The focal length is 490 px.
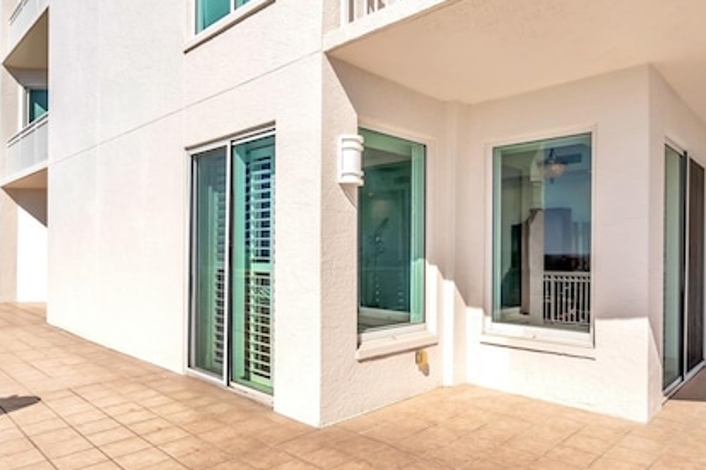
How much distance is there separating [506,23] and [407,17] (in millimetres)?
731

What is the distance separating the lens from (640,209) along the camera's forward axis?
421cm

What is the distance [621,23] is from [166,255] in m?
5.28

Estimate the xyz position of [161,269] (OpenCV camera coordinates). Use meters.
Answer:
(-2.39, 0.44, 6.24)

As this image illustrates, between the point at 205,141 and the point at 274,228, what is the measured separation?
5.07 ft

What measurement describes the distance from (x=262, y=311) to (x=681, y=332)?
15.1 ft

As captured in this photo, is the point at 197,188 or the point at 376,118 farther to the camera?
the point at 197,188

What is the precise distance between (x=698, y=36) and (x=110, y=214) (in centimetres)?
748

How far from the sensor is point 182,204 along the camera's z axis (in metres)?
5.88

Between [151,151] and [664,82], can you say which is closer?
[664,82]

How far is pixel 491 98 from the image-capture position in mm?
5307

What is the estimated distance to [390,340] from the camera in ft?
15.5

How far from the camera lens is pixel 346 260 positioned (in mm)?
4304

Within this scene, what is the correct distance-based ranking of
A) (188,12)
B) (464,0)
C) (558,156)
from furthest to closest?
(188,12)
(558,156)
(464,0)

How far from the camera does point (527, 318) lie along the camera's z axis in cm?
511

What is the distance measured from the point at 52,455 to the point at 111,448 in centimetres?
39

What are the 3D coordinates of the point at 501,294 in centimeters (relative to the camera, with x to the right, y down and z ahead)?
(163, 66, 527)

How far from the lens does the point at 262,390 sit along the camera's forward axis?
488 centimetres

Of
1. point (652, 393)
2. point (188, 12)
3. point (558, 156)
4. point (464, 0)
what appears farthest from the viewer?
point (188, 12)

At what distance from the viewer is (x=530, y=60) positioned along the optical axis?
4274 millimetres

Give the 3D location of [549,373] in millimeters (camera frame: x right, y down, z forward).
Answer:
(1935, 1364, 4706)

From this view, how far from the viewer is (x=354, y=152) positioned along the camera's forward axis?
4.21 m

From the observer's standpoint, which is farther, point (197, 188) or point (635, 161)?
point (197, 188)
